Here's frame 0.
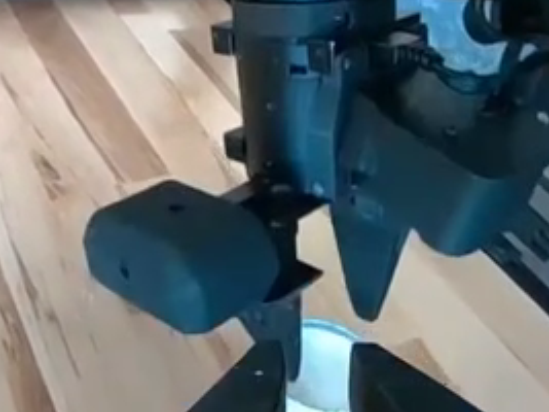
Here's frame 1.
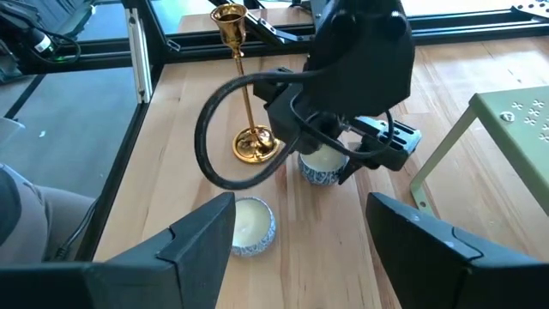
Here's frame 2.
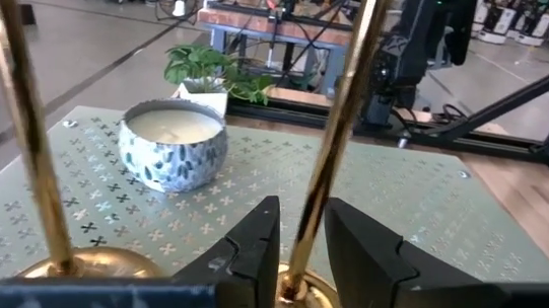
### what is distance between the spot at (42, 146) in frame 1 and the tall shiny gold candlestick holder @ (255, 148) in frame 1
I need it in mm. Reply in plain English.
It comes to 1698 mm.

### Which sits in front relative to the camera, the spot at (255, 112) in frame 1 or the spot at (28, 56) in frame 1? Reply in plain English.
That's the spot at (255, 112) in frame 1.

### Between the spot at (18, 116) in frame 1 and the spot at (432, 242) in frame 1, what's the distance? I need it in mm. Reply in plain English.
About 2299 mm.

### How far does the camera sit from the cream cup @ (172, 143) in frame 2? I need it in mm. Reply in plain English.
Around 185 mm.

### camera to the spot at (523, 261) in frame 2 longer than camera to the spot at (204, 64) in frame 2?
no

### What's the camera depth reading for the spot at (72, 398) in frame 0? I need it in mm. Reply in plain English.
Approximately 325 mm.

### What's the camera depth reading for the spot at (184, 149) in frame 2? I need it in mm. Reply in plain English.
Roughly 173 mm.

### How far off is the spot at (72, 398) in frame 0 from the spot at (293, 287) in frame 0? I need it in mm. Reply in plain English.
I get 157 mm.

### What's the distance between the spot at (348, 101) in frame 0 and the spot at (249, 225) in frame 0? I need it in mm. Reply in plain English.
That's roughly 52 mm.

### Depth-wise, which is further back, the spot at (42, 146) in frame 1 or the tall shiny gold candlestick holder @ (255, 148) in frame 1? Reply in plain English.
The spot at (42, 146) in frame 1 is deeper.

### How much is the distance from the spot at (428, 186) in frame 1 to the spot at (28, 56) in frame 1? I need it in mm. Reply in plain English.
Estimated: 706 mm.

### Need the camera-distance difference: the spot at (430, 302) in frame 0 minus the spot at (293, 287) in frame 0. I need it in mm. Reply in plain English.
About 196 mm.

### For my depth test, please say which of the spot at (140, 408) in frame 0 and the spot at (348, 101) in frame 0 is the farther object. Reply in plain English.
The spot at (140, 408) in frame 0 is more distant.

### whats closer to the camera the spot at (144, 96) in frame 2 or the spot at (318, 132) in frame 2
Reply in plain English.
The spot at (318, 132) in frame 2 is closer to the camera.

